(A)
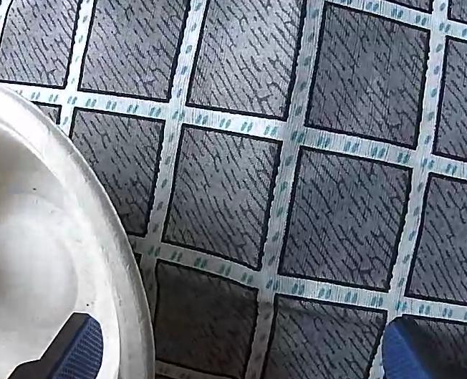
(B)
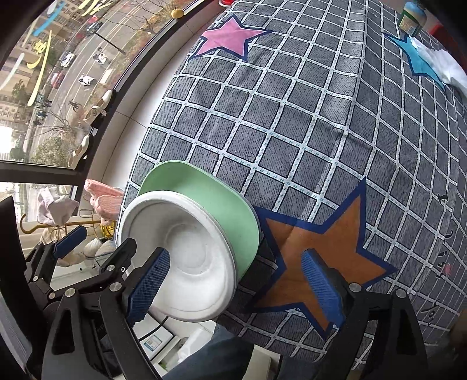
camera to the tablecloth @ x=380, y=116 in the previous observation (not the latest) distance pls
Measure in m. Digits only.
0.13
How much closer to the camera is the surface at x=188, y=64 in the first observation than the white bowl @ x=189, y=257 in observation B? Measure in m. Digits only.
0.05
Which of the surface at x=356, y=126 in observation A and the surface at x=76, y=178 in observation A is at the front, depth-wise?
surface at x=76, y=178 in observation A
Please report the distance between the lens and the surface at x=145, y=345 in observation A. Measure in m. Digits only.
0.09
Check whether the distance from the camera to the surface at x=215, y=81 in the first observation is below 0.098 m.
No
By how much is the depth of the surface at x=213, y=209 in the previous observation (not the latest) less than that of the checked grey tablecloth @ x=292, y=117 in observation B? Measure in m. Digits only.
0.04
